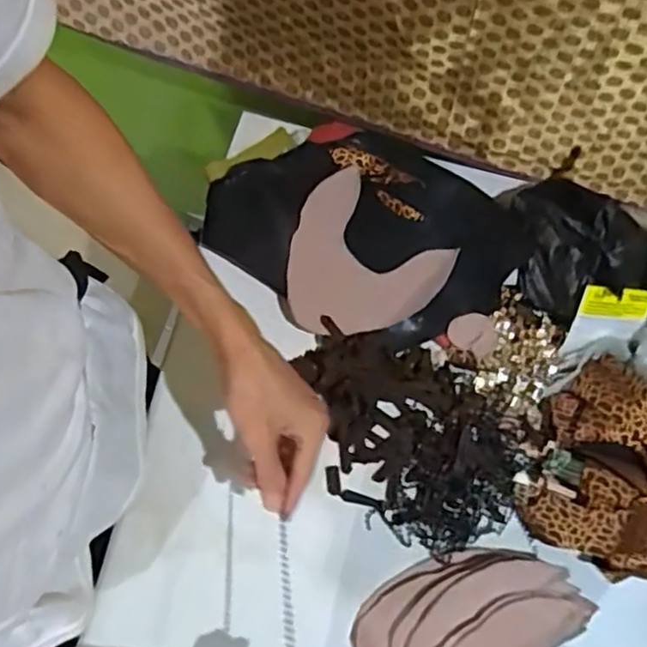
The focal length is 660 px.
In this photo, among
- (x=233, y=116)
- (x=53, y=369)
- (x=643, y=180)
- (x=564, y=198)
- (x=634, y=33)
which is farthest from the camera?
(x=233, y=116)

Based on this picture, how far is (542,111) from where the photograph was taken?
29.91 inches

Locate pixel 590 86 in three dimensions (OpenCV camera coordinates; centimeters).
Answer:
(27.9, -25.1, 70.8)

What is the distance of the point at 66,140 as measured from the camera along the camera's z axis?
41.1 cm

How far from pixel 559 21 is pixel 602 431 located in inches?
15.33

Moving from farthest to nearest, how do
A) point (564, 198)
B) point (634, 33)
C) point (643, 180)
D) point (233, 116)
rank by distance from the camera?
1. point (233, 116)
2. point (643, 180)
3. point (564, 198)
4. point (634, 33)

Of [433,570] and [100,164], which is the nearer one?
[100,164]

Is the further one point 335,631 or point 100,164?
point 335,631

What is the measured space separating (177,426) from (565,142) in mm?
554

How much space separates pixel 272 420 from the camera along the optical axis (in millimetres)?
508

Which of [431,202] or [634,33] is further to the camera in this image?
[431,202]

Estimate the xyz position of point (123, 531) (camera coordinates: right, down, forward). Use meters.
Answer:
(-0.189, 0.196, 0.619)

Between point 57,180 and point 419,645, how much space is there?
510 mm

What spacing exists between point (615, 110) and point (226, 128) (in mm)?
545

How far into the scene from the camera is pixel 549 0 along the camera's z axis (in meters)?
0.61

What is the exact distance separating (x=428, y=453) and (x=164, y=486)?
26.3cm

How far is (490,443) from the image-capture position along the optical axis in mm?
677

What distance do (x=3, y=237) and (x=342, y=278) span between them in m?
0.39

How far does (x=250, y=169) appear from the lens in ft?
2.27

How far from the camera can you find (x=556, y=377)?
0.67 metres

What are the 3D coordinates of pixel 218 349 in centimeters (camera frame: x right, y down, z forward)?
(-8.0, 1.9, 49.3)

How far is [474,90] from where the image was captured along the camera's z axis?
76.2cm

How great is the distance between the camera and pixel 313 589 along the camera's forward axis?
642 mm
